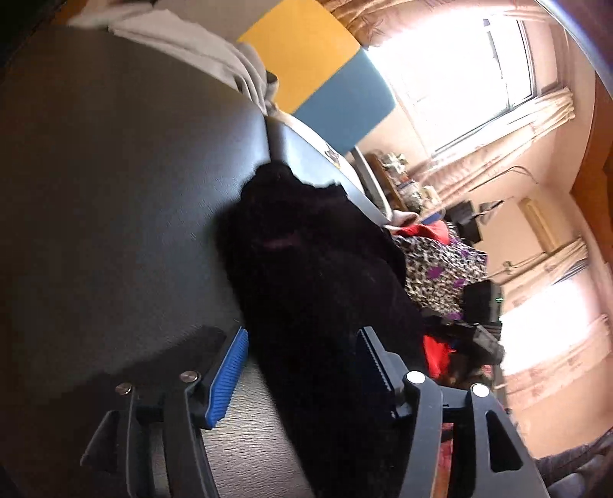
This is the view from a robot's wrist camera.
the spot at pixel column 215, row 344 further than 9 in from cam nope
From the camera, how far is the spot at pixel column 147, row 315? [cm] ~9.8 cm
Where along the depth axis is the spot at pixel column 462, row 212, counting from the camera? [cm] ~212.2 cm
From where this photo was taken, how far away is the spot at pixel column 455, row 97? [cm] ~103.6 cm
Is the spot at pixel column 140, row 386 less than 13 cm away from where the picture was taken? yep
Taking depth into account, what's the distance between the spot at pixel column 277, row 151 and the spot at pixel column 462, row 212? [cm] ~260.9 cm
